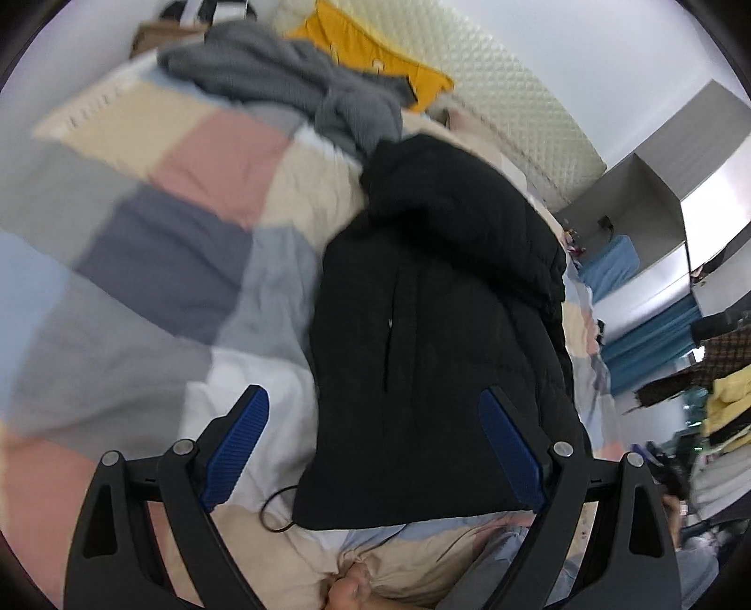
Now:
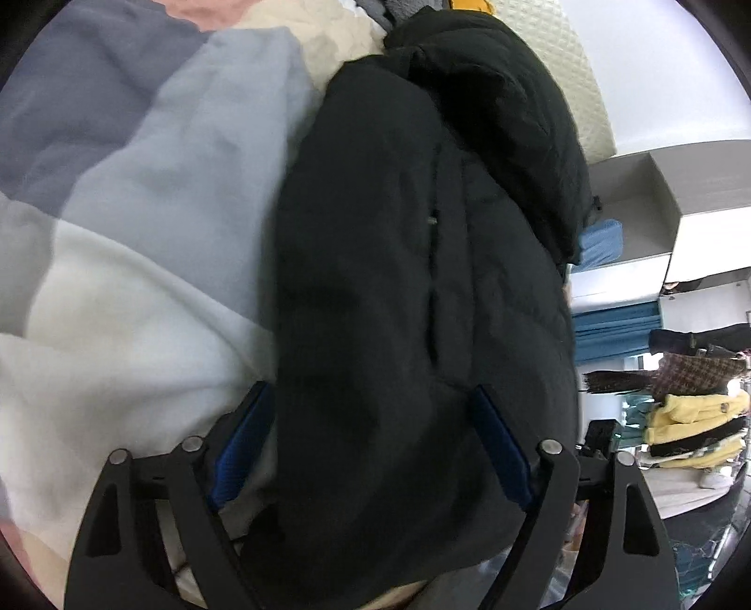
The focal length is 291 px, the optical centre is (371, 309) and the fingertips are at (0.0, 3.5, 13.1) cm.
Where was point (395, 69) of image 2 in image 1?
[360, 228]
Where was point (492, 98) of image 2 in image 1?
[426, 221]
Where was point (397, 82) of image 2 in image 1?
[357, 245]
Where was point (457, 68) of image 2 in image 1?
[396, 212]
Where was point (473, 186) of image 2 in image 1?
[426, 286]
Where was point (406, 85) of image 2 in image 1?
[364, 242]
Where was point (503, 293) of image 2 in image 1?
[437, 351]
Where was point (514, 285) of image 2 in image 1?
[448, 343]
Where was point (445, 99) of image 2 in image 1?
[401, 229]
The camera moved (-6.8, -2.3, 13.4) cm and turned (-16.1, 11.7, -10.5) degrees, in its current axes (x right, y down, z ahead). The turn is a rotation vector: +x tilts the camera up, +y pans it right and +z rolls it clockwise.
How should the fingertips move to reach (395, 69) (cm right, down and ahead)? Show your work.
In image 1: (360, 228)
Lens distortion: too large to triangulate
Depth ≈ 16.7 cm
Right of the camera ≈ 1.9 cm
Down from the camera ≈ -18.6 cm
From the fingertips = (right, down, depth) - fingertips = (1.9, -18.6, 16.7) - (0.0, 3.5, 13.1) = (1.9, -22.1, 3.6) cm
Between the fingers? no
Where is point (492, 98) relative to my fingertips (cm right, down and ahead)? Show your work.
In image 1: (426, 221)
Lens distortion: too large to triangulate
Depth ≈ 17.3 cm
Right of the camera ≈ 9.8 cm
Down from the camera ≈ -17.1 cm
From the fingertips = (right, down, depth) - fingertips = (9.8, -17.1, 17.3) - (0.0, 3.5, 13.1) = (9.8, -20.6, 4.2) cm
Between the fingers? no
